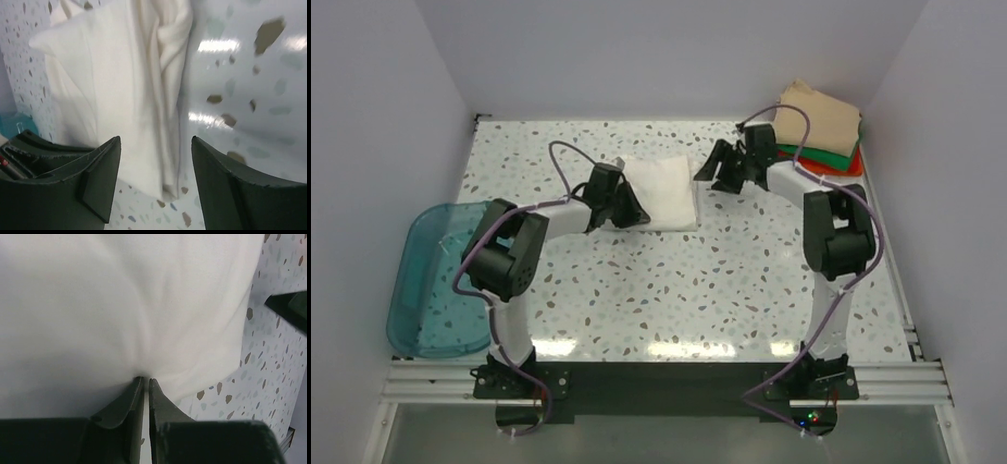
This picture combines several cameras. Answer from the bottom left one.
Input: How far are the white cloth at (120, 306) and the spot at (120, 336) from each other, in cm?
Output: 2.0 cm
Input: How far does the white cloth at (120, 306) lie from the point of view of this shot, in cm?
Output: 12.0 cm
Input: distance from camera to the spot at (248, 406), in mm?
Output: 340 mm
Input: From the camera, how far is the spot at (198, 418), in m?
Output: 0.241 m
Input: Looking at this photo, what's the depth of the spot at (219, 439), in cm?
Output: 3.2 cm
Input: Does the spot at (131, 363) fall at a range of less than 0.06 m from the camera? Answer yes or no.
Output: No
